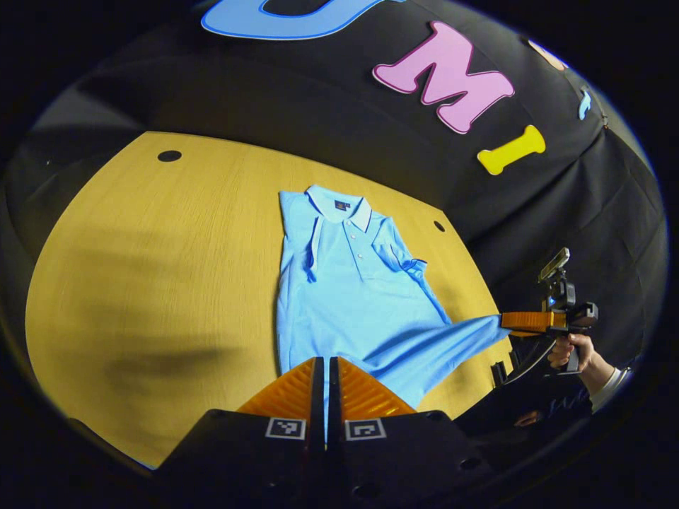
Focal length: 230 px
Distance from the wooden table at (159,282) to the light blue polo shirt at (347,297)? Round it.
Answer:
Best guess: 27 cm.
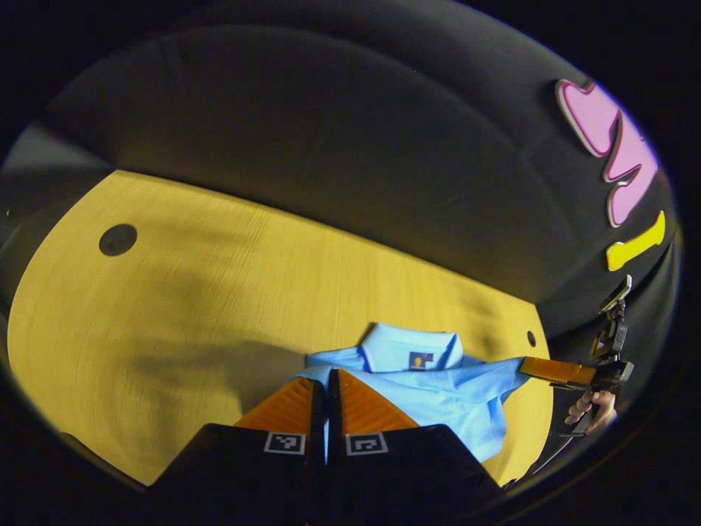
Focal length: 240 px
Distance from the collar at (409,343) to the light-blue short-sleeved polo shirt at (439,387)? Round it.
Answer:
Best guess: 8 cm.
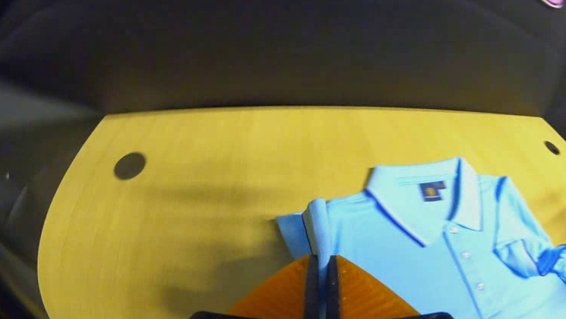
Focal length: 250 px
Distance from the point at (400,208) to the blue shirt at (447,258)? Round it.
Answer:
Best guess: 8 cm.
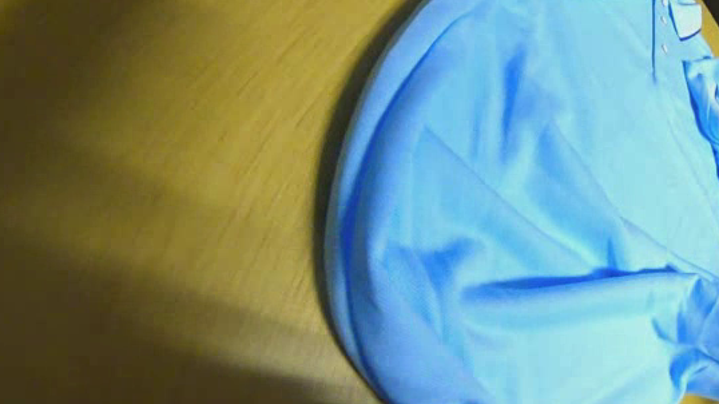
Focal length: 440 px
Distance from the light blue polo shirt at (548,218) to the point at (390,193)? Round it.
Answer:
Best guess: 7 cm.
